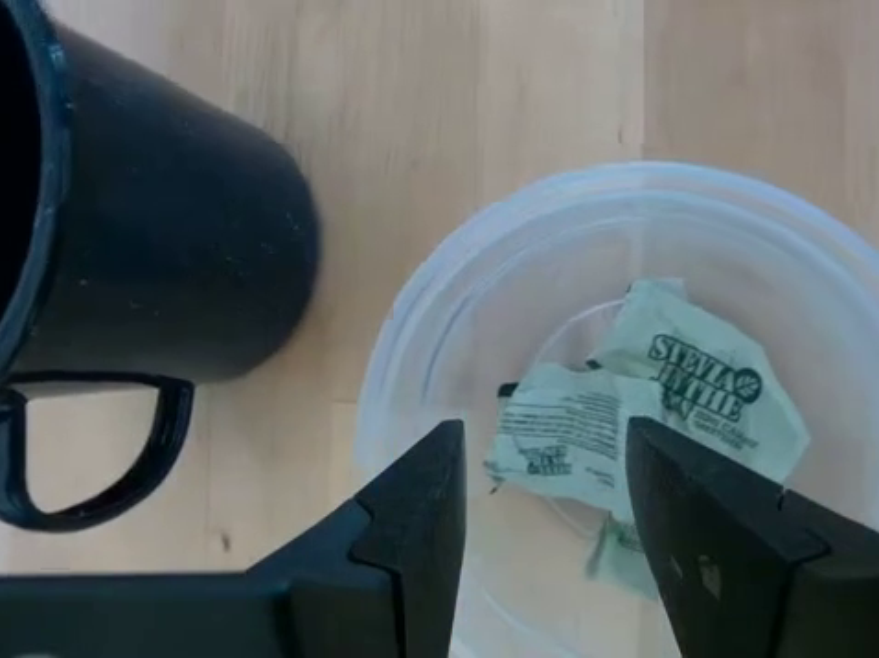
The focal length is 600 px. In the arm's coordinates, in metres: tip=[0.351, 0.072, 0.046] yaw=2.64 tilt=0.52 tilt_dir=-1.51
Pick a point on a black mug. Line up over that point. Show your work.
Black mug: at (107, 225)
Going straight down, the gripper lands at: (575, 424)
Offset right in the picture ≈ -0.081 m
Offset up in the picture ≈ 0.041 m
Picture right, in the arm's axes = (cos(yaw), sin(yaw)) = (cos(2.64), sin(2.64)) = (-0.877, 0.481)
Picture up, in the arm's axes = (-sin(yaw), cos(yaw)) = (-0.481, -0.877)
Move = offset right × picture right + offset up × picture up = -0.081 × (-0.877, 0.481) + 0.041 × (-0.481, -0.877) = (0.051, -0.075) m
Goal = tip + move = (0.351, 0.072) + (0.051, -0.075) = (0.402, -0.003) m
Distance to move = √(0.051² + (-0.075)²) = 0.091 m
Already lined up (within 0.02 m)? 0.091 ≥ 0.02, so no
